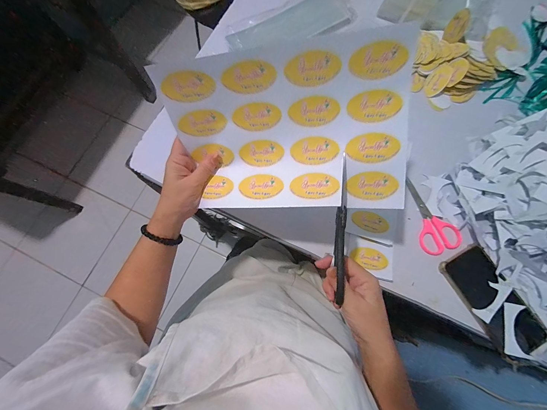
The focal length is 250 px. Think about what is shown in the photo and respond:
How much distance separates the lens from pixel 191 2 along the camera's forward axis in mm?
798

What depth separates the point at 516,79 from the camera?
1.696 ft

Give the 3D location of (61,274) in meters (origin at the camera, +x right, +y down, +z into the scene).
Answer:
(-1.174, 0.386, 1.377)

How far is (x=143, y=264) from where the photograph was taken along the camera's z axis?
35.0 centimetres

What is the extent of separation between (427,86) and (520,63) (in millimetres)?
203

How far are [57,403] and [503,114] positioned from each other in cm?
75.3

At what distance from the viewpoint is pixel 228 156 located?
362 millimetres

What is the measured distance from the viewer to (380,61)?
0.279 meters

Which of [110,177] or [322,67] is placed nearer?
[322,67]

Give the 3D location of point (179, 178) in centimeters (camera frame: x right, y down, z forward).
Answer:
(-13.1, -3.7, 34.5)

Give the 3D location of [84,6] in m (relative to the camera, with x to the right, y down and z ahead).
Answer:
(-0.807, -0.846, 1.061)

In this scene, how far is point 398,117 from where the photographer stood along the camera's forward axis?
498mm

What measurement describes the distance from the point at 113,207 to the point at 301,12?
133.6cm

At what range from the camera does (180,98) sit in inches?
11.98

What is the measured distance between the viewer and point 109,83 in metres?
1.322

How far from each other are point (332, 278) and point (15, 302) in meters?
1.767

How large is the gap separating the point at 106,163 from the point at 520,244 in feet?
5.628

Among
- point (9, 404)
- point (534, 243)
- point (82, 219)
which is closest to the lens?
point (9, 404)

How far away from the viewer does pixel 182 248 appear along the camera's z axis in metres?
1.179

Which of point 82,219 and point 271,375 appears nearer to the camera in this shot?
point 271,375

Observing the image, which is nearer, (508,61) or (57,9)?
(508,61)

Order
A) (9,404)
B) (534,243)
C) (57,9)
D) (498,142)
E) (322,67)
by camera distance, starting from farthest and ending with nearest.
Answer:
(57,9)
(498,142)
(534,243)
(322,67)
(9,404)

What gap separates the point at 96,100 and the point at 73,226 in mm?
678
